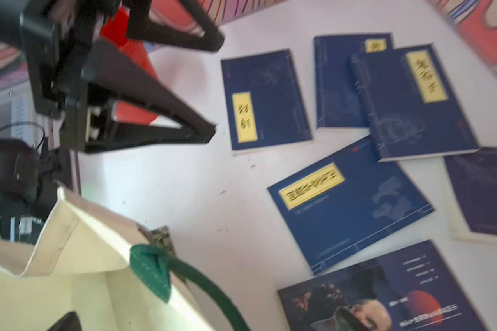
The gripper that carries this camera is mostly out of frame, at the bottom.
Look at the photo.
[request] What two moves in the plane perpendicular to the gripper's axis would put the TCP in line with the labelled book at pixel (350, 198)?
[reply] 207 millimetres right / 116 millimetres down
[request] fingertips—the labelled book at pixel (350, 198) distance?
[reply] 366 millimetres
